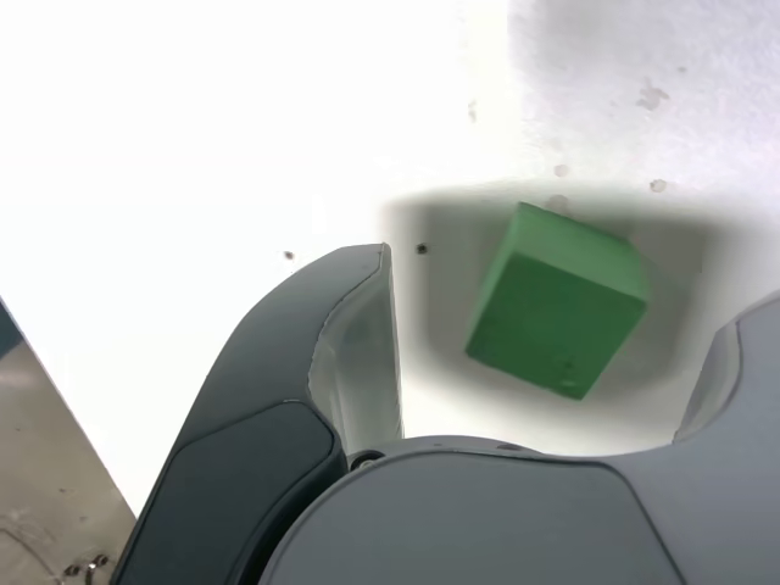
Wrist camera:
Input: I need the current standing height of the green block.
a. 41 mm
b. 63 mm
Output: a.
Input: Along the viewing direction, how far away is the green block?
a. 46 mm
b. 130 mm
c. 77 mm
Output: b.
